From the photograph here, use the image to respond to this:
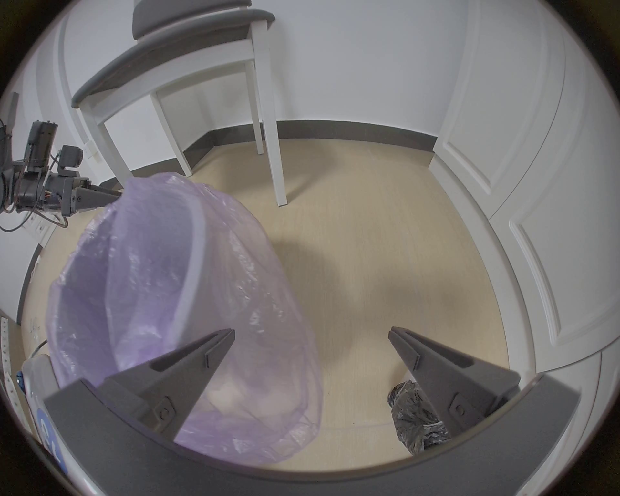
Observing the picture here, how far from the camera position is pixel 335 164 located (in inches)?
23.04

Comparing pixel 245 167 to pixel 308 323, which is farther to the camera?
pixel 245 167

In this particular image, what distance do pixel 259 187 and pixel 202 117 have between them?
58.5cm

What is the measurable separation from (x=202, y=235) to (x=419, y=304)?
378 millimetres

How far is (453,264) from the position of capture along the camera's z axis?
13.46 inches

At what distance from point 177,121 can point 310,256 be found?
0.76 m

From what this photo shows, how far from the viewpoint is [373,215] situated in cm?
43.4

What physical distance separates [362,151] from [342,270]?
589mm

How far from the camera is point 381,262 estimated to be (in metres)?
0.35

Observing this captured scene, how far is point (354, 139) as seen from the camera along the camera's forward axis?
0.72 metres

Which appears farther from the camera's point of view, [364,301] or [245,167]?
[245,167]

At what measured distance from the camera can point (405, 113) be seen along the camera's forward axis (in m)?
0.57

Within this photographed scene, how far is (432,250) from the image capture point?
1.205ft

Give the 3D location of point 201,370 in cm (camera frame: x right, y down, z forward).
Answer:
(-4.5, 5.1, 5.3)

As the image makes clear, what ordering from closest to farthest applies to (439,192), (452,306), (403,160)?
(452,306)
(439,192)
(403,160)

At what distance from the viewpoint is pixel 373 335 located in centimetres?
27.0

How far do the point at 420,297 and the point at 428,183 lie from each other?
1.558ft

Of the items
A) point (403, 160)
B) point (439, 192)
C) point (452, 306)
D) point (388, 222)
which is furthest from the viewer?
point (403, 160)

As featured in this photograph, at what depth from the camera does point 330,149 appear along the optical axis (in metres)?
0.66

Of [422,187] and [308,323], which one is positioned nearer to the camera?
[308,323]

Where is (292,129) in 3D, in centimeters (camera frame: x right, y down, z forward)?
(-8.3, -56.9, 69.4)

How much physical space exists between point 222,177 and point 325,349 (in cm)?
64.0

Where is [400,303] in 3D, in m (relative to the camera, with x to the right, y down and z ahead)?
(0.182, 0.111, 0.300)
